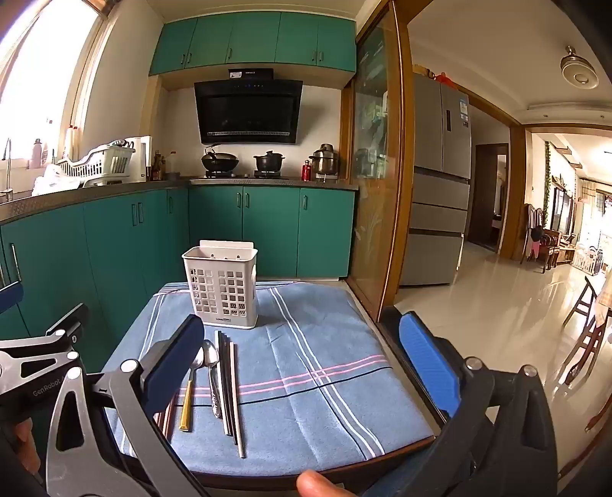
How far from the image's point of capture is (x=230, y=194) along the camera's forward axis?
1.647 meters

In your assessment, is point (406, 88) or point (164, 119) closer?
point (406, 88)

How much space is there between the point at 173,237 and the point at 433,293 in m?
2.078

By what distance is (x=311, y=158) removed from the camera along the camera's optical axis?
6.986ft

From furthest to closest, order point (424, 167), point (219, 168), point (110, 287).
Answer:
point (219, 168)
point (424, 167)
point (110, 287)

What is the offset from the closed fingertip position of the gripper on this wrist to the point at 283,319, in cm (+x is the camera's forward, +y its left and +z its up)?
(38.9, 4.5, -12.4)

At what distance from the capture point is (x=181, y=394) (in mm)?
276

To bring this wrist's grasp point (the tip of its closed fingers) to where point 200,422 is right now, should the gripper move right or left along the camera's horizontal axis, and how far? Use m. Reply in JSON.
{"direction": "left", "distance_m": 0.142}

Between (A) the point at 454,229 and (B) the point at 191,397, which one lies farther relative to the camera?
(A) the point at 454,229

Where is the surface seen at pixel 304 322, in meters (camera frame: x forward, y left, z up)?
(0.508, -0.003, -0.165)

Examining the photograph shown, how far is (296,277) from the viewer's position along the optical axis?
74.76 inches

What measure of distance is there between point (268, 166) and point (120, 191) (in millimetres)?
1267

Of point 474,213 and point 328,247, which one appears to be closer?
point 328,247

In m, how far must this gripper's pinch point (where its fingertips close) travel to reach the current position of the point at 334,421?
0.248

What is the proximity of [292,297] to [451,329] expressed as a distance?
1.272m

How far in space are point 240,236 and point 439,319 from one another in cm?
159.1

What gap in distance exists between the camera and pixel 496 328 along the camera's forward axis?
1215 millimetres

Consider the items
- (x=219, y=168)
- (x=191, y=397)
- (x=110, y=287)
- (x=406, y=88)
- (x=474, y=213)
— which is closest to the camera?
(x=191, y=397)

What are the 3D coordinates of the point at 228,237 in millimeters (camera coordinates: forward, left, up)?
(1733, 565, 84)

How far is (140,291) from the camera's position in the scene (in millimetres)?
947

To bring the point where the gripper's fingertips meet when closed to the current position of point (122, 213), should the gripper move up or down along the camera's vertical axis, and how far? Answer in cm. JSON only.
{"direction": "up", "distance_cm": 18.6}

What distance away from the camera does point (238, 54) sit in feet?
4.542

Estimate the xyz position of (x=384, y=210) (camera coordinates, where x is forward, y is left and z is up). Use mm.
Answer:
(1340, -487, 224)

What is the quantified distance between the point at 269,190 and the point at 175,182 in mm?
678

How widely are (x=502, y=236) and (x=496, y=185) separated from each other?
120.5 cm

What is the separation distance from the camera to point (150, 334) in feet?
1.304

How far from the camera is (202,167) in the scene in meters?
1.999
